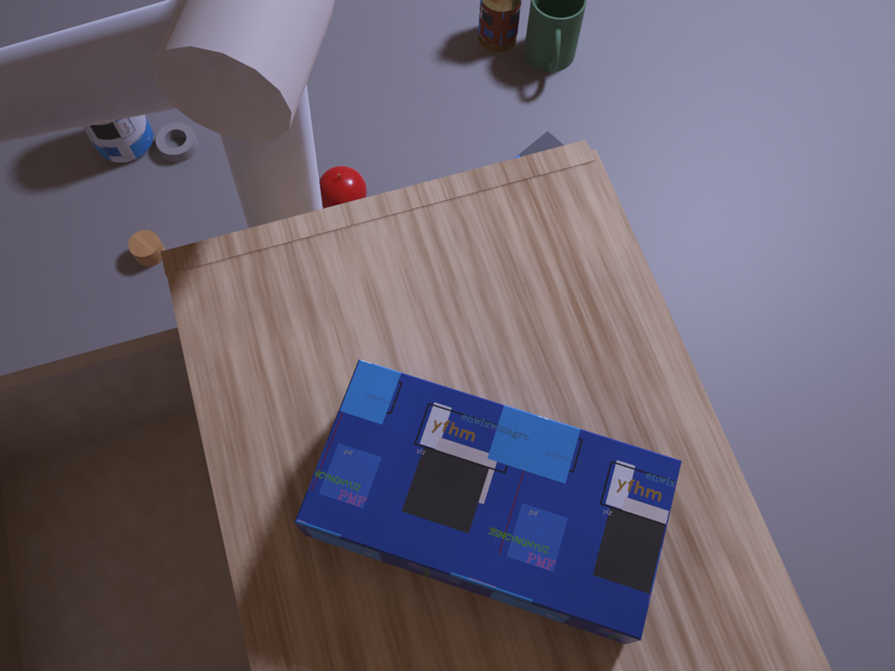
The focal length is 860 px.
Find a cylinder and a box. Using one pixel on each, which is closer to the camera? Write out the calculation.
Cylinder: pixel (146, 247), depth ≈ 116.5 cm
Box: pixel (493, 501), depth ≈ 37.2 cm
Compare the depths: 37.2 < 116.5
Closer: box
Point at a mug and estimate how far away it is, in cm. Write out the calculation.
Pixel: (553, 33)
Opposite edges: (526, 30), (578, 38)
Apparent size = √((578 - 526)² + (38 - 30)²) = 53 px
Physical size ≈ 7.7 cm
Distance = focal length × physical size / apparent size = 860 × 7.7 / 53 = 124.9 cm
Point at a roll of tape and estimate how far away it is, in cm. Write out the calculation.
Pixel: (173, 133)
Opposite edges: (159, 151), (194, 133)
Apparent size = √((194 - 159)² + (151 - 133)²) = 39 px
Physical size ≈ 5.5 cm
Distance = focal length × physical size / apparent size = 860 × 5.5 / 39 = 121.3 cm
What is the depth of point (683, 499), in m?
0.407
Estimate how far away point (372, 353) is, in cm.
43.4
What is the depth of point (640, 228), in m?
1.219
